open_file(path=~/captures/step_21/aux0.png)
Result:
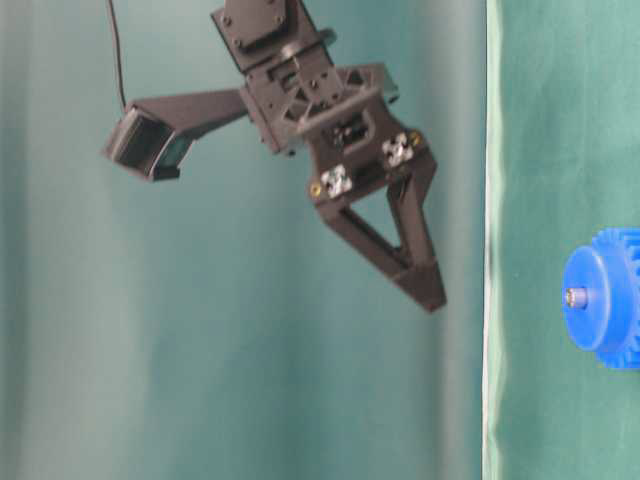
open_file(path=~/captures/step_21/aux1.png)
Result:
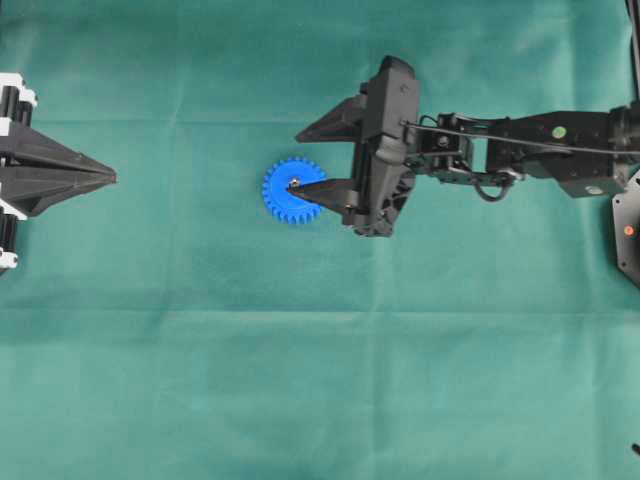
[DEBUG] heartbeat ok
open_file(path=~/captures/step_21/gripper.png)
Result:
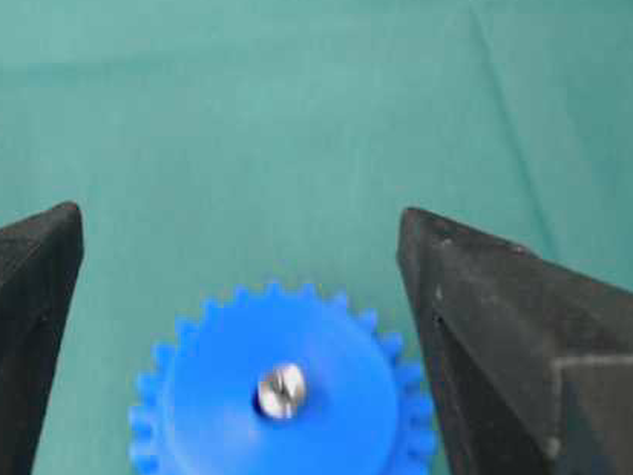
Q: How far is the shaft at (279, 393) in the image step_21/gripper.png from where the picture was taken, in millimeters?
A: 240
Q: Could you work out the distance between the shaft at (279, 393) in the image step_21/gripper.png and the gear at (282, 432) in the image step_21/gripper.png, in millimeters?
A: 10
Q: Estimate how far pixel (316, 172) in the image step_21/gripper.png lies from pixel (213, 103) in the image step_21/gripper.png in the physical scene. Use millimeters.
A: 46
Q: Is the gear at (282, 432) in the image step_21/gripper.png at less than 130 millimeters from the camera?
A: Nope
